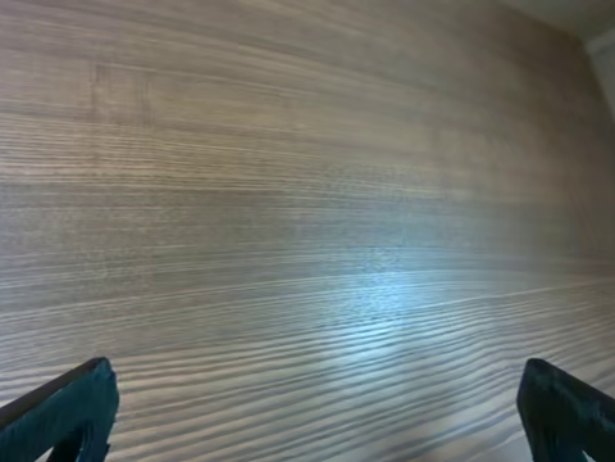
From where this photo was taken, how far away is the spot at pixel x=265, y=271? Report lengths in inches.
13.5in
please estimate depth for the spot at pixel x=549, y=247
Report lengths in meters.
0.564m
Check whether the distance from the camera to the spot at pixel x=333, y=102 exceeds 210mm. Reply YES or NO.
YES
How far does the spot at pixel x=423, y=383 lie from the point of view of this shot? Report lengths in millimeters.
386mm
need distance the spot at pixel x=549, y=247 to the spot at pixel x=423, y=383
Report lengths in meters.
0.312m
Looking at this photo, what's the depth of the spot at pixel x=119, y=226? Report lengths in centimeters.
29.8cm
